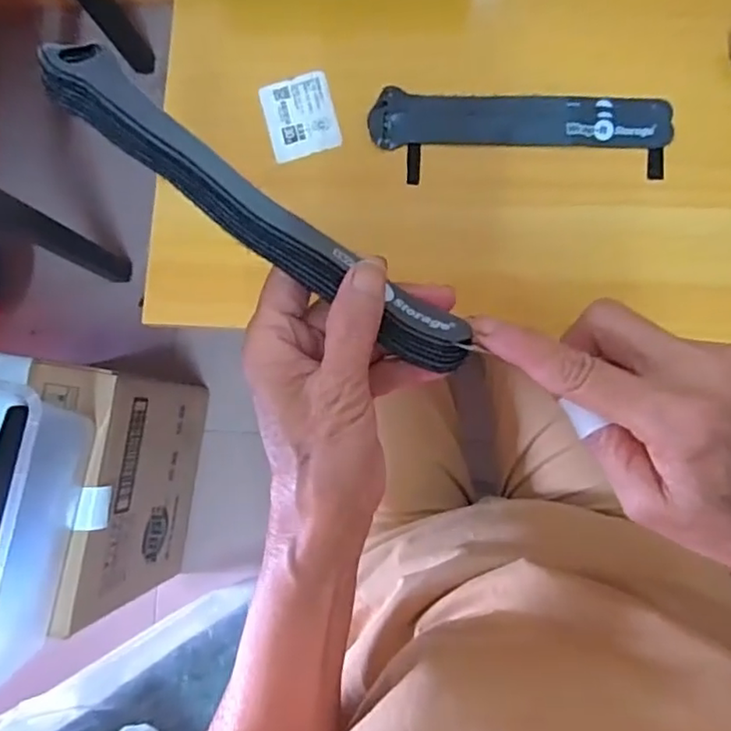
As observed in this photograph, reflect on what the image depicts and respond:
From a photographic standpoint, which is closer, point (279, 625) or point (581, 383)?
point (581, 383)

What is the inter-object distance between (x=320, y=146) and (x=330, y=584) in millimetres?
303

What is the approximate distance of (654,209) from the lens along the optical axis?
414mm

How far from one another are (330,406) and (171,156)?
11.4 cm

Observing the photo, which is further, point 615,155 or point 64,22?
point 64,22

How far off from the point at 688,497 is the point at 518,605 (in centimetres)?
15.1

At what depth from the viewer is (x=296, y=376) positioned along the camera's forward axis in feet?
0.801

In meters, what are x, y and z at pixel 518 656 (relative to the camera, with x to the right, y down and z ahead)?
(0.069, 0.130, 0.275)

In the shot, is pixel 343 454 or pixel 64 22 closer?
pixel 343 454

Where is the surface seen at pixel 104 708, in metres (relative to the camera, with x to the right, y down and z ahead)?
(-0.343, 0.452, 0.810)

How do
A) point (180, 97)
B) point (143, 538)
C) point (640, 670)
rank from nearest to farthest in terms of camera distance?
point (640, 670), point (180, 97), point (143, 538)

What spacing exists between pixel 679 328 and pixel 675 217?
7.7 centimetres

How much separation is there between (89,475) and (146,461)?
108mm

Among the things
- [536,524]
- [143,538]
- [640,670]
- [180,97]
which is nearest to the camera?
[640,670]

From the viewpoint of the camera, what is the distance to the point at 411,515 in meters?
0.488

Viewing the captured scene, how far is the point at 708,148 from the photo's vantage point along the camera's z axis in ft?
1.359

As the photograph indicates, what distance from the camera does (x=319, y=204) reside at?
0.429m

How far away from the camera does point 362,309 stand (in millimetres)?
230

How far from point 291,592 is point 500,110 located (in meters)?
0.340

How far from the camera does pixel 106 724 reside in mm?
799

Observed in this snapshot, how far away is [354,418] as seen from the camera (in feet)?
0.776

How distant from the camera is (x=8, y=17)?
3.152 ft

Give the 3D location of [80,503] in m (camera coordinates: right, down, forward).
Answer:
(-0.299, 0.145, 0.647)
